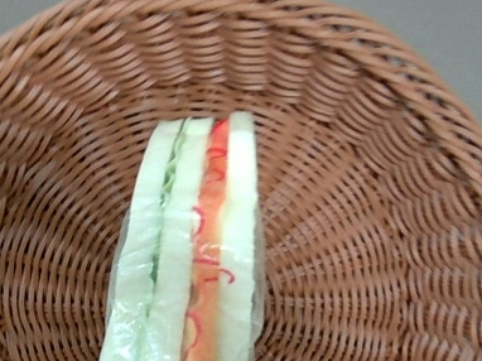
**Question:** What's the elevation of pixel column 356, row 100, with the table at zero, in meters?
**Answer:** 0.036 m.

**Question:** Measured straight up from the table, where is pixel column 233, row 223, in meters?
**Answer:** 0.077 m.

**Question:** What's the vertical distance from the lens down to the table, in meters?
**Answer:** 0.262 m.

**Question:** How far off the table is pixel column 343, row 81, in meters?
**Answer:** 0.042 m.

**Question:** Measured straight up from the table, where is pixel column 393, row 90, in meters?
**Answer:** 0.055 m.

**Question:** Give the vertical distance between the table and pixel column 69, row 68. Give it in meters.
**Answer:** 0.038 m.

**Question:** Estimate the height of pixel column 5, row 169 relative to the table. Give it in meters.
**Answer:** 0.018 m.

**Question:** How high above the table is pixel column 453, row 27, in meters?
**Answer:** 0.000 m.

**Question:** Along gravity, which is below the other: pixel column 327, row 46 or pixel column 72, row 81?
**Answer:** Pixel column 72, row 81.

